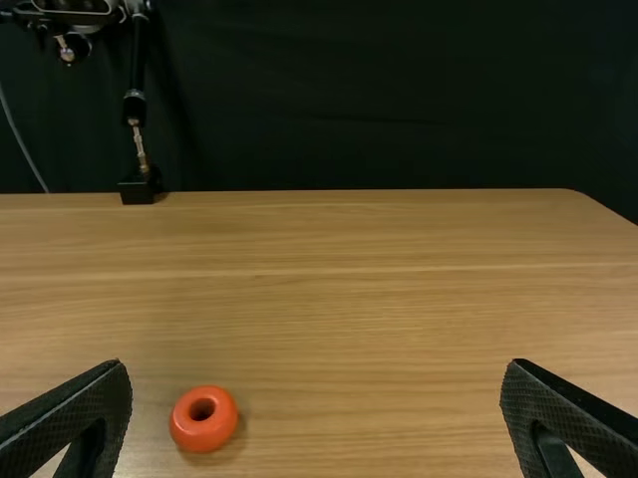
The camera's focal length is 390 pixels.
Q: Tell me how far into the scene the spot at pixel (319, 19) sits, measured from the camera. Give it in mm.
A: Its depth is about 594 millimeters.
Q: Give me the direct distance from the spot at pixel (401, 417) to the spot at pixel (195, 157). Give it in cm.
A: Looks like 57.7 centimeters.
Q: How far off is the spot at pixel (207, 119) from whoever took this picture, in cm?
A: 66.6 centimeters, roughly.
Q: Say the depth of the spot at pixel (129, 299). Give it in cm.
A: About 38.1 centimeters.
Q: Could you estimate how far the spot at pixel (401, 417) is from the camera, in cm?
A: Close to 26.8 centimeters.
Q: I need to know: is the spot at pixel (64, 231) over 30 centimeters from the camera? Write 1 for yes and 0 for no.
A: 1
